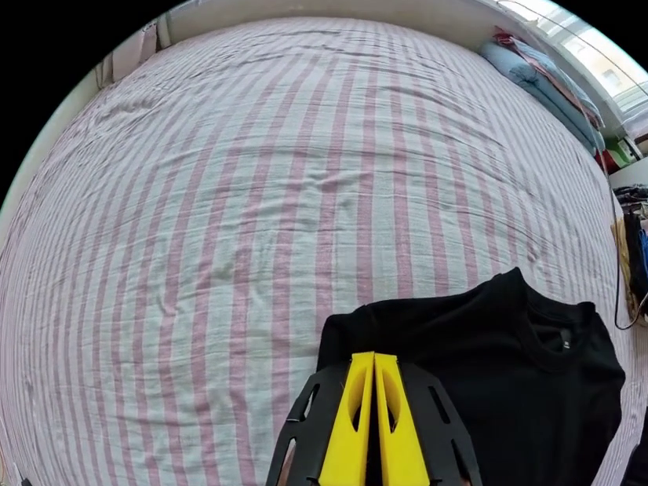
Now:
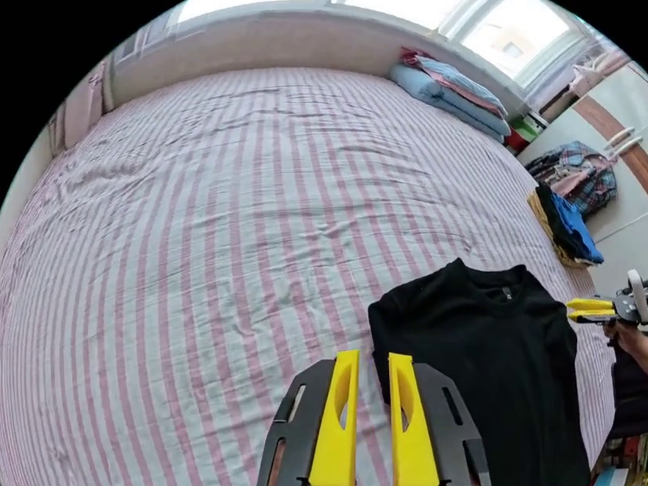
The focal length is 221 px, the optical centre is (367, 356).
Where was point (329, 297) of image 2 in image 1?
[284, 280]
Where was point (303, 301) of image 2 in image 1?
[246, 279]
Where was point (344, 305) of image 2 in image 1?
[302, 299]
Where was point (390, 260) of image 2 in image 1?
[404, 242]
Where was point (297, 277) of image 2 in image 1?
[250, 242]
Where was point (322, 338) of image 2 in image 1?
[255, 342]
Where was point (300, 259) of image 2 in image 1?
[264, 215]
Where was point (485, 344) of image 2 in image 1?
[510, 409]
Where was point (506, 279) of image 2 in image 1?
[570, 317]
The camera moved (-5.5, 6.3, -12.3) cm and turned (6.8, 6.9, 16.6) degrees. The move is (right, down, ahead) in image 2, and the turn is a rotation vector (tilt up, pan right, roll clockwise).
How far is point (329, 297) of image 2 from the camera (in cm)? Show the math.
In image 1: (284, 280)
Lens distortion: too large to triangulate
Depth by eye ≈ 30.0 cm
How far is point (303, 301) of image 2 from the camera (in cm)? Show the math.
In image 1: (246, 279)
Lens distortion: too large to triangulate
Depth by eye ≈ 28.7 cm
